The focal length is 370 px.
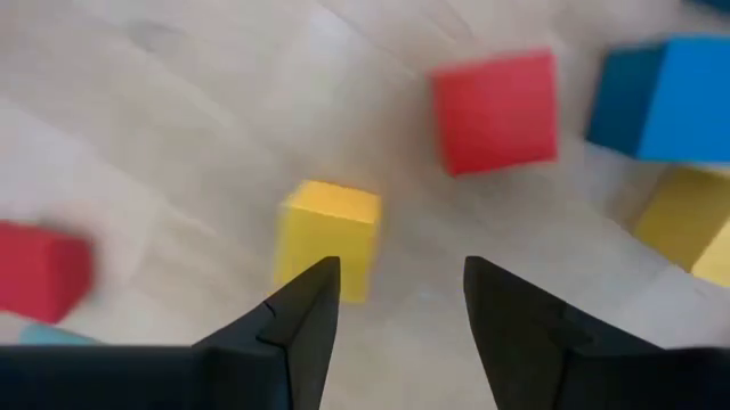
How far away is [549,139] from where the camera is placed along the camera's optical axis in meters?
0.099

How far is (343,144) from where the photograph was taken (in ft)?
0.446

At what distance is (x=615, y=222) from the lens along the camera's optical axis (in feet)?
0.441

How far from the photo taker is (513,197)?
0.136m

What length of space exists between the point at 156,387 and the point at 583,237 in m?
0.144

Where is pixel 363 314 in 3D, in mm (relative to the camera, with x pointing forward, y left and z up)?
(158, 1, -46)

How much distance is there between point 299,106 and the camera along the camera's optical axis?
5.25 inches

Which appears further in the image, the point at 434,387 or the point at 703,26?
the point at 434,387

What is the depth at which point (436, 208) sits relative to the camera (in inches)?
5.51

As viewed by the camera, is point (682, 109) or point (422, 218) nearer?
point (682, 109)

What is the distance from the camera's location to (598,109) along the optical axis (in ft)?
0.394

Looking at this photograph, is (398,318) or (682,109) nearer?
(682,109)

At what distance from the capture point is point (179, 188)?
5.84 inches

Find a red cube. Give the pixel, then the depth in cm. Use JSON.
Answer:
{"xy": [496, 108], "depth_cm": 10.0}

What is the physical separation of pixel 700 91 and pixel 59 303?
0.225 meters

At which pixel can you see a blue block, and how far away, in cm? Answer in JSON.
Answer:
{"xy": [668, 97], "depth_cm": 9.4}

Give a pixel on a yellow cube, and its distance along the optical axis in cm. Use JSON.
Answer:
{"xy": [330, 232], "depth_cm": 11.4}

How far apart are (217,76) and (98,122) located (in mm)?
54

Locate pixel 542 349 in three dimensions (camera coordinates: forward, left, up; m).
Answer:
(0.066, -0.032, -0.025)

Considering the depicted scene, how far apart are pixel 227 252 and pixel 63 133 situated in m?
0.080
